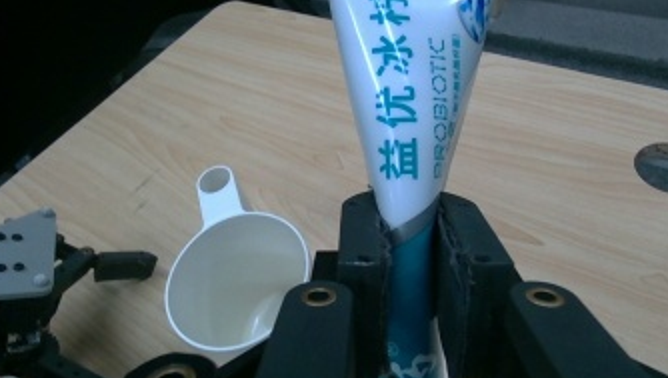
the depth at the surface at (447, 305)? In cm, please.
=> 8.4 cm
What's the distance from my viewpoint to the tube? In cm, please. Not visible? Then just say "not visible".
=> 8.5 cm
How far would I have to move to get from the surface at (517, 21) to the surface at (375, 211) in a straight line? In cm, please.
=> 150.4 cm
